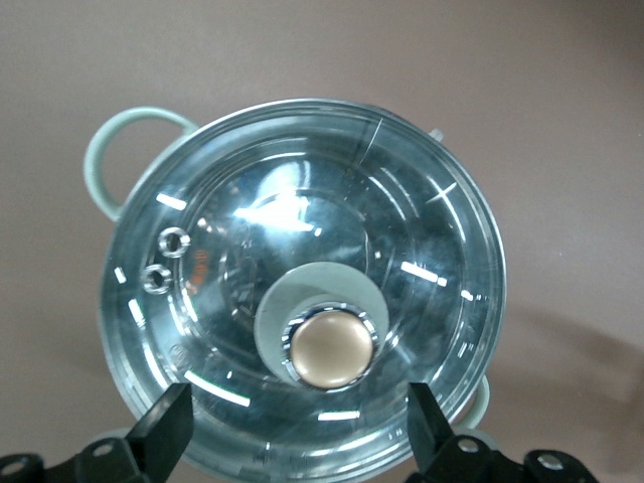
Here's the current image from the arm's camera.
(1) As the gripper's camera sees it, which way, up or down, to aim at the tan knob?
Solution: up
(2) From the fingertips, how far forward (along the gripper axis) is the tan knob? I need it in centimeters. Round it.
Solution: 1
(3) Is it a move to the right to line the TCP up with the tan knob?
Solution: yes
